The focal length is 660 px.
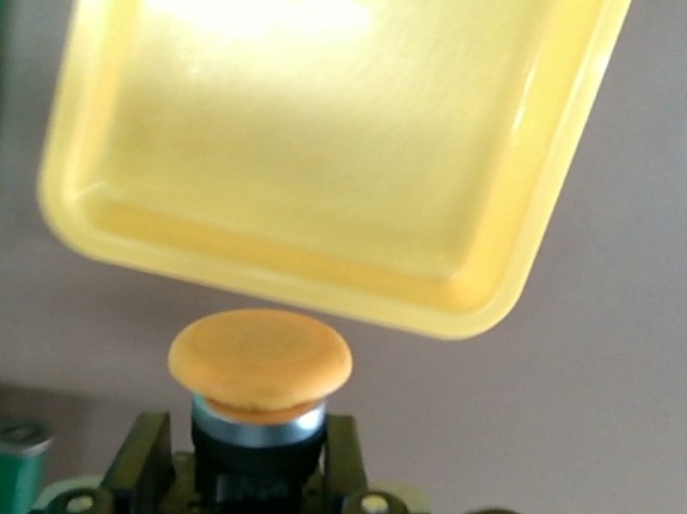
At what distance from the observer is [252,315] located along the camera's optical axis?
0.155 meters

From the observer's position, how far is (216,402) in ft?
0.449

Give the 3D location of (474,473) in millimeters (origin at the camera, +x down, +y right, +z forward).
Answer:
(142, 85, 450)

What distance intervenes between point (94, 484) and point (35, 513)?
1.2 centimetres

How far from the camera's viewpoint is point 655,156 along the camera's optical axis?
402 mm

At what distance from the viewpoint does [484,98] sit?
0.371 m

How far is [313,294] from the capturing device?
36.5cm

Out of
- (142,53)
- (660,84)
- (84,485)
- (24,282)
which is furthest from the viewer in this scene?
(660,84)

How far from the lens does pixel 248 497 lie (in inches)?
5.47

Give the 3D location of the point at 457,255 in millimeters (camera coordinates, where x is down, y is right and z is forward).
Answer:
(-2, 66, 397)

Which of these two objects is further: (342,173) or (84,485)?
(342,173)

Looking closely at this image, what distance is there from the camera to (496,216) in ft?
1.268

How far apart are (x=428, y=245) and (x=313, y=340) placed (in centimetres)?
25.5

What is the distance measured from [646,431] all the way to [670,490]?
54 millimetres

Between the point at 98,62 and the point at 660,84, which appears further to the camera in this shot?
the point at 660,84

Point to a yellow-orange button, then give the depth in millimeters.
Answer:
[257, 374], 133 millimeters

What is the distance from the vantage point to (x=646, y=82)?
1.269 feet

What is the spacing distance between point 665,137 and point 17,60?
1.201ft
